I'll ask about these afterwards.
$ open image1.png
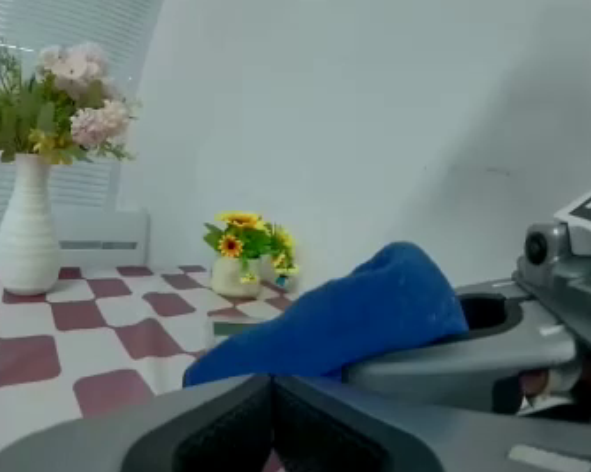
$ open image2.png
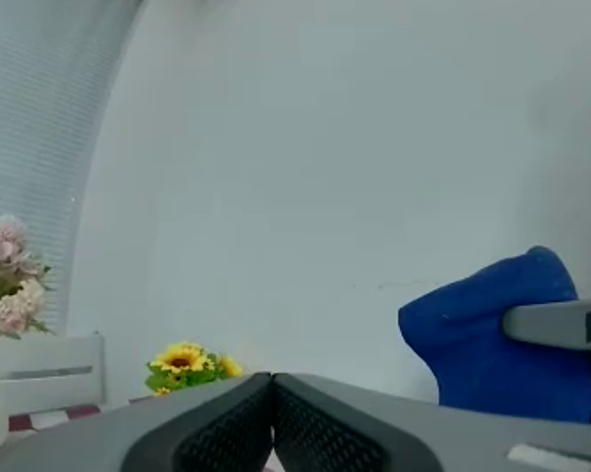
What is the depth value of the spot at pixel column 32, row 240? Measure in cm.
59.0 centimetres
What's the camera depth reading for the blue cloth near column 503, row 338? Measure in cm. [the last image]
17.0 centimetres
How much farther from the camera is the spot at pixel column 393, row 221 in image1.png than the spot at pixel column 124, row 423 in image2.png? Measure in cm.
40.6 centimetres
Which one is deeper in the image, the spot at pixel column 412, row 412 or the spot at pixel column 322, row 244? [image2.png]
The spot at pixel column 322, row 244
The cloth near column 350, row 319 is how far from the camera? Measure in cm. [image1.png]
10.6 centimetres
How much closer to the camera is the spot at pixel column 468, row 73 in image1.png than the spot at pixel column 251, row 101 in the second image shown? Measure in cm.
31.1 centimetres
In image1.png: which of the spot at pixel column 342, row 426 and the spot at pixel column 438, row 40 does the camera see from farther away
The spot at pixel column 438, row 40
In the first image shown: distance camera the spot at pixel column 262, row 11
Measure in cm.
73.0 centimetres
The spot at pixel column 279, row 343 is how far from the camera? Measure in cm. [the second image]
50.4 centimetres
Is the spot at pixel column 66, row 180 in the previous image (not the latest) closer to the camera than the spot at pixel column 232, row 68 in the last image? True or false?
True
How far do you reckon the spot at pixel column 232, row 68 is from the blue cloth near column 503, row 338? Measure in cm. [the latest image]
96.8 centimetres
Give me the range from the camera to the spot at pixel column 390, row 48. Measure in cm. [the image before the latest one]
47.3 centimetres
